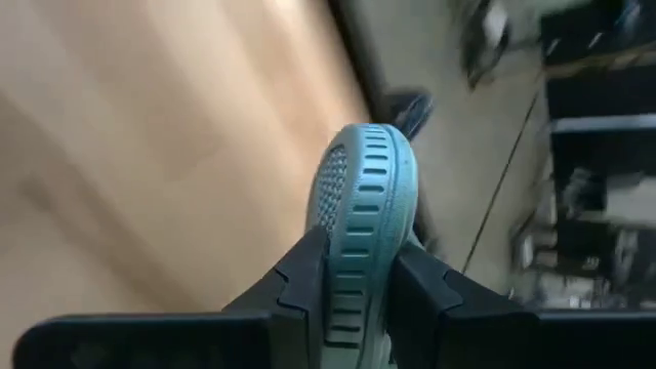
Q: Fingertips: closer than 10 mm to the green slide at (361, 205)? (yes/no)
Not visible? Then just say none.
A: no
